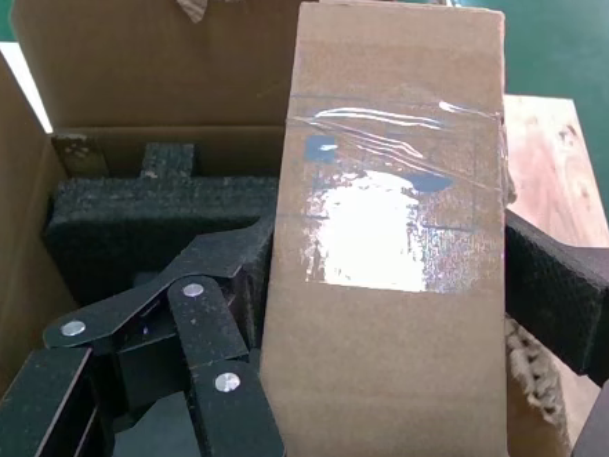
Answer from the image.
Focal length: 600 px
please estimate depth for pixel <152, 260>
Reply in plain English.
The depth is 50.3 cm.
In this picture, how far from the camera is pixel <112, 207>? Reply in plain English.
Around 46.6 cm.
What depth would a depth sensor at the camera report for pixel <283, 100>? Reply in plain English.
I'd estimate 47.9 cm.
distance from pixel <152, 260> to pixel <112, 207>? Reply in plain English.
roughly 6.0 cm
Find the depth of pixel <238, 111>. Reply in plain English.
Roughly 48.6 cm.
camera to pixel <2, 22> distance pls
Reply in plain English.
Roughly 151.2 cm from the viewpoint.
